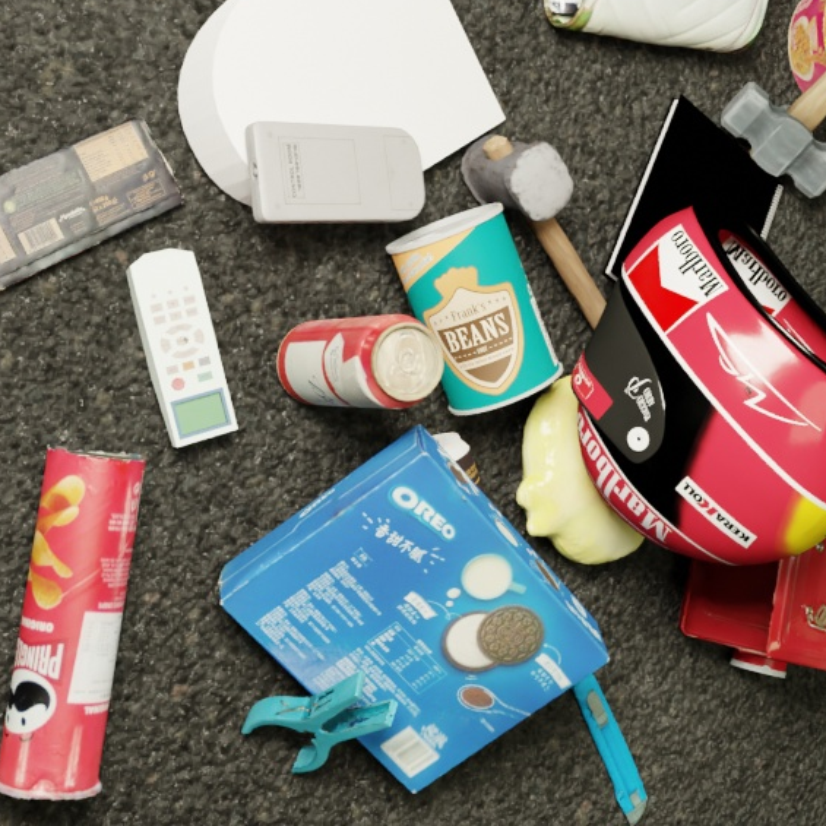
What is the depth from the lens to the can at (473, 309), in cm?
108.7
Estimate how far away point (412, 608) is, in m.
0.997
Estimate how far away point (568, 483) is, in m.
1.125
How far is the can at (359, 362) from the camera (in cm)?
99.4
